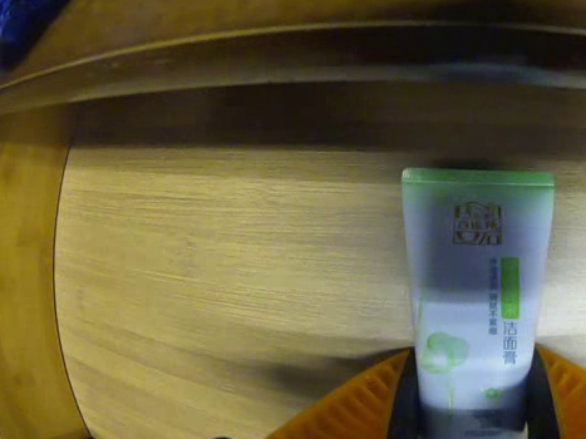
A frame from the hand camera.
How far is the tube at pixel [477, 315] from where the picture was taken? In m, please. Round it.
0.11

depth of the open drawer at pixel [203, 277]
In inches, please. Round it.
7

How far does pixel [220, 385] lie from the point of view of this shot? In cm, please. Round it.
19

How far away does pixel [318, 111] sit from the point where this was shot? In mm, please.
163

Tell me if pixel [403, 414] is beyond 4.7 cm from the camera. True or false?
True

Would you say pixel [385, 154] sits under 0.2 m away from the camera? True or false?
True

